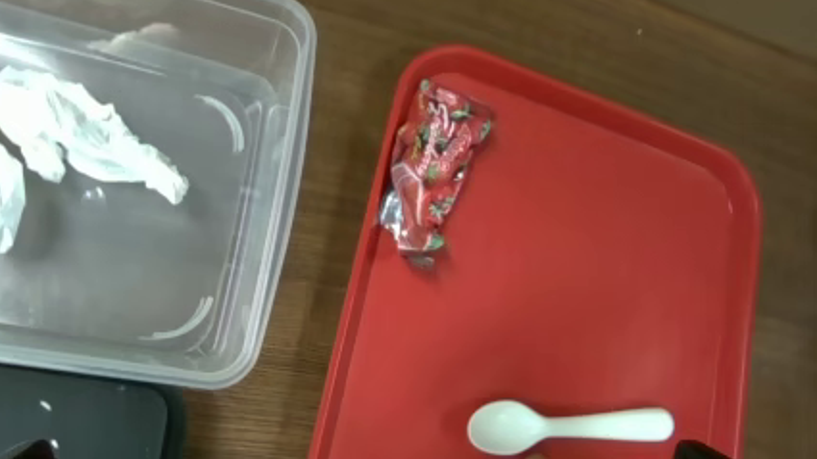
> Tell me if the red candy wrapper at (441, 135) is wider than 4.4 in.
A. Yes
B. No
B
